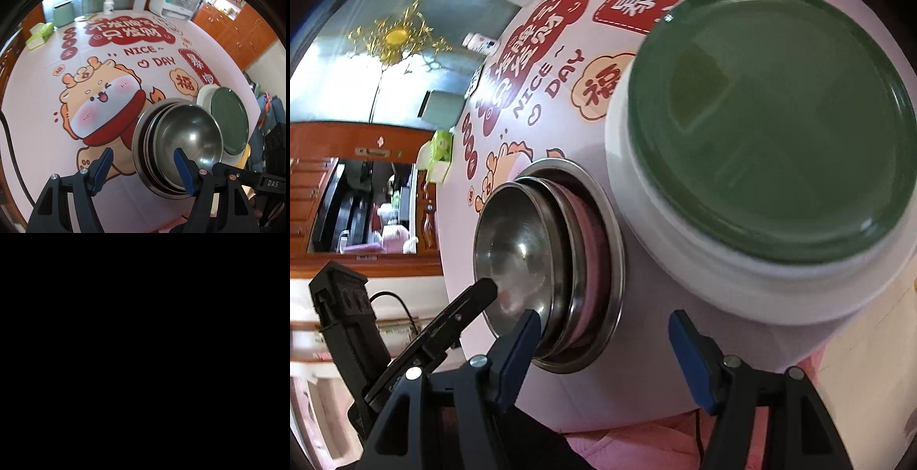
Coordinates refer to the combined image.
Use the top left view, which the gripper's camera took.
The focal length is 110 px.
- How far is the white dish located at <204, 96> beyond pixel <216, 170> as seen from the camera?
- Estimated 120 mm.
- How far is the dark green plate located at <229, 122> beyond pixel <209, 128> as seen from the camera?
- Estimated 65 mm.
- How far is the cartoon tablecloth located at <107, 107> beyond pixel <138, 137> as seen from the camera?
- Estimated 59 mm.
- How far is pixel <228, 88> beyond pixel <170, 125> as seen from the camera?
- Estimated 85 mm.
